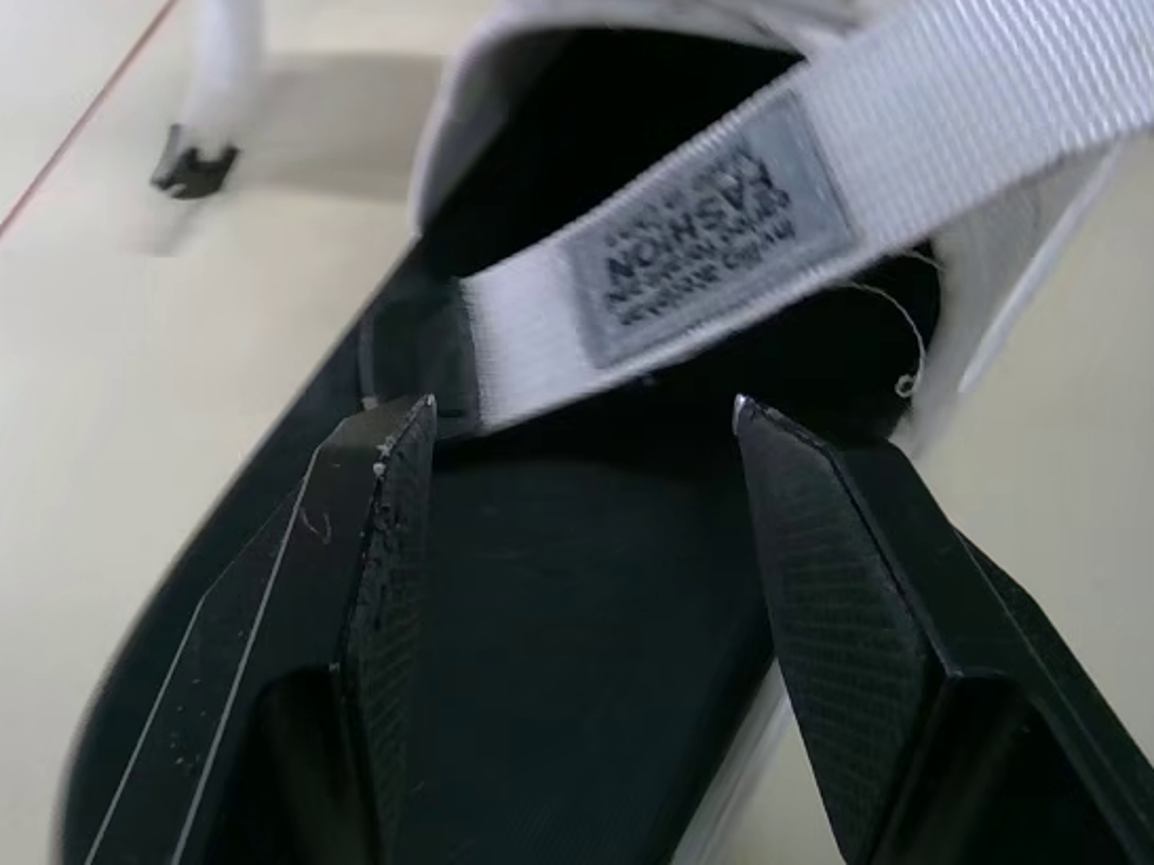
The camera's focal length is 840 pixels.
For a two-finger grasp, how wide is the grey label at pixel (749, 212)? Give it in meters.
0.02 m
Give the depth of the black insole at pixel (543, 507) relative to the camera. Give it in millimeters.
100 mm
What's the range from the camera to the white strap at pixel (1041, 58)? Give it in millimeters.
80 mm
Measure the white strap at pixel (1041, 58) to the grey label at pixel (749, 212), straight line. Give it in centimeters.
3 cm
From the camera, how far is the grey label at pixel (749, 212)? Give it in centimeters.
10 cm
